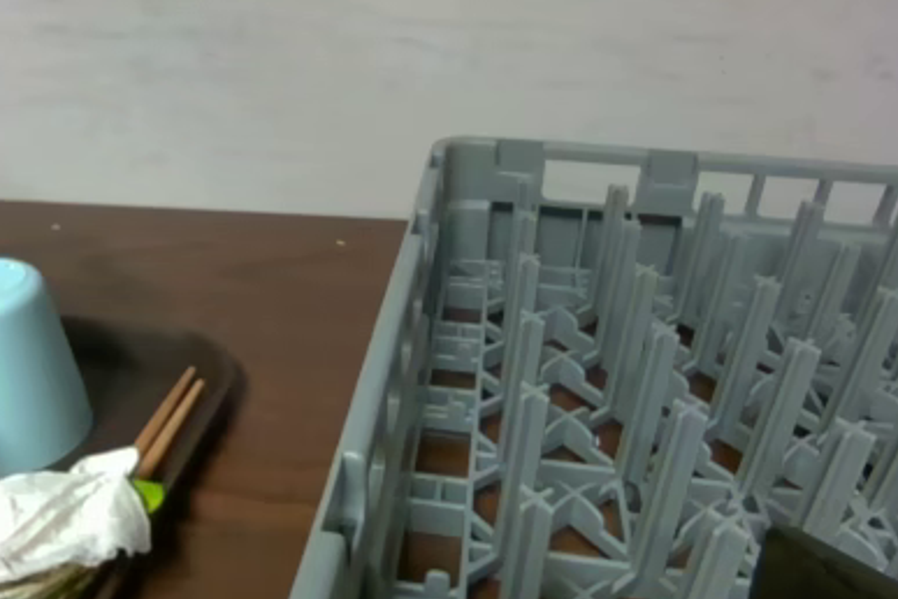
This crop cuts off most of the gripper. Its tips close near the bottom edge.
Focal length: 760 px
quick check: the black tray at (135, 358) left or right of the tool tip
Left
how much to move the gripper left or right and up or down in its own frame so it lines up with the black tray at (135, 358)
Left 135 mm, then down 127 mm
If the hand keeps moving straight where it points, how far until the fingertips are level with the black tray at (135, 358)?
308 mm
